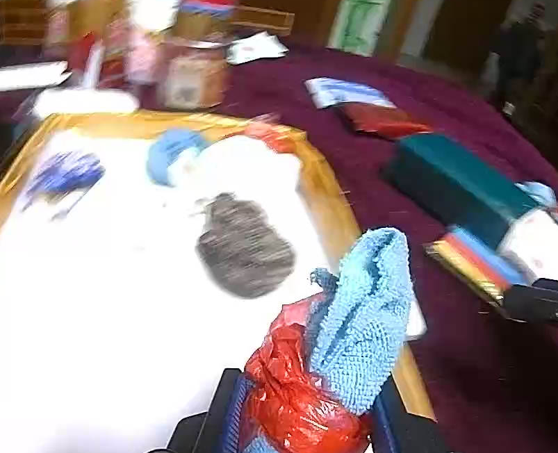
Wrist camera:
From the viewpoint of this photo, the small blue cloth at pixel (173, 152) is 30.2 cm away.
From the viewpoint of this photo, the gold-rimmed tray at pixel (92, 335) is 20.7 cm away.
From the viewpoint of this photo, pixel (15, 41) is 113.7 cm away.
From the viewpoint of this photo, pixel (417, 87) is 74.7 cm away.
